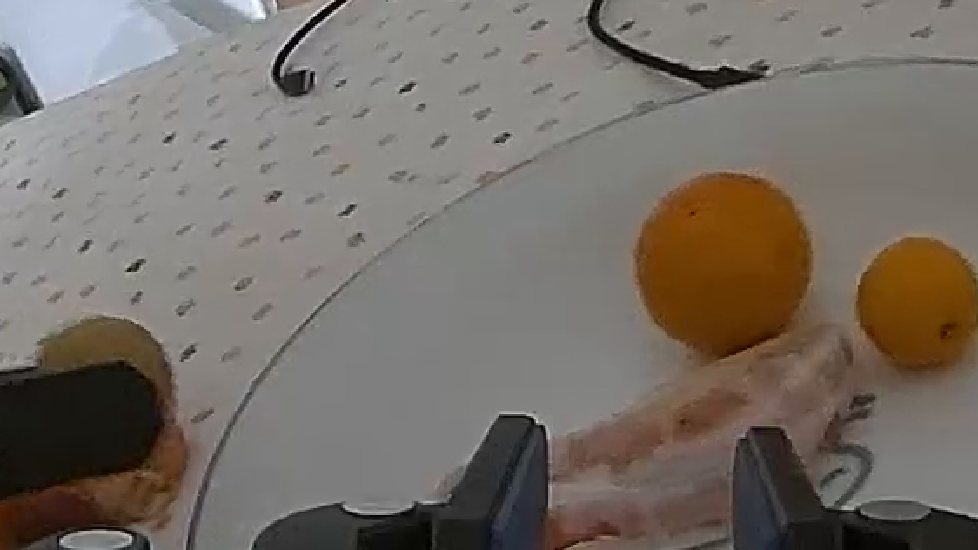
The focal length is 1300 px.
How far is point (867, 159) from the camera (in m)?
0.302
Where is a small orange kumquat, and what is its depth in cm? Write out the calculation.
Pixel: (921, 301)
Edge pixels: (874, 257), (967, 350)
Span in the image = √((967 − 874)² + (350 − 257)²) = 132 px
Physical span ≈ 2.7 cm
Distance from the camera = focal length × physical span / span in the image = 1300 × 2.7 / 132 = 26.6 cm
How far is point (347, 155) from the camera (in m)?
0.473
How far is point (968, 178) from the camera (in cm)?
28.4
